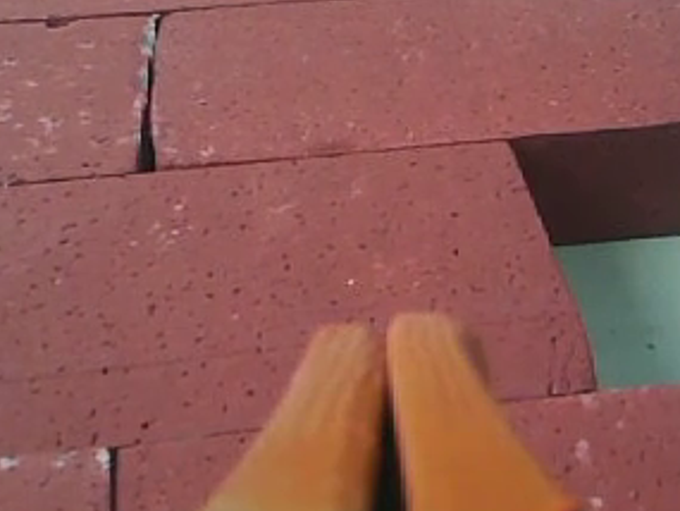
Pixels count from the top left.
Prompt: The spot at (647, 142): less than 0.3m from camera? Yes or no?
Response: No

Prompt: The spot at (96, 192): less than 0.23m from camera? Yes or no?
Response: No

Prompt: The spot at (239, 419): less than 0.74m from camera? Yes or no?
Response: Yes

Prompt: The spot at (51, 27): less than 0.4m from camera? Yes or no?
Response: No

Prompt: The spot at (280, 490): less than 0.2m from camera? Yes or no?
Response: Yes

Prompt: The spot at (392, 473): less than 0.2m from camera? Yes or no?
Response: Yes

